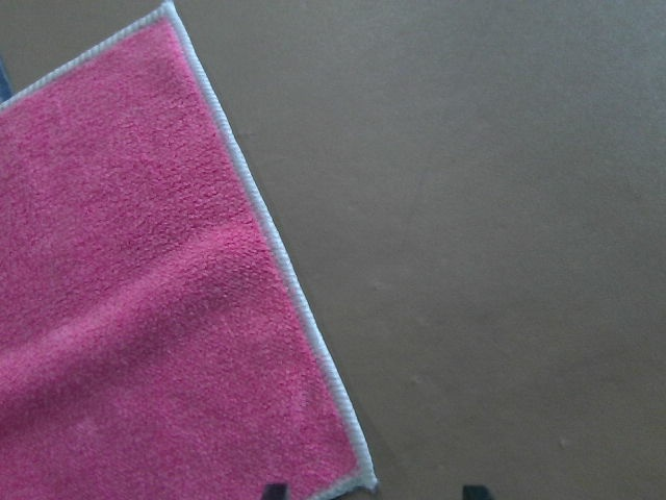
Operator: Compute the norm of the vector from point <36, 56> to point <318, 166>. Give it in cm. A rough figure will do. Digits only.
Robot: 17
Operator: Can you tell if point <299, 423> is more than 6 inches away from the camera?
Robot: Yes
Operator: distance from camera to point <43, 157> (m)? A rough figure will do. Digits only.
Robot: 0.24
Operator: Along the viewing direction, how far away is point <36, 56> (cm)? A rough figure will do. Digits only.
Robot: 25
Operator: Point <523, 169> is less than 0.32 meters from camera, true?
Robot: Yes
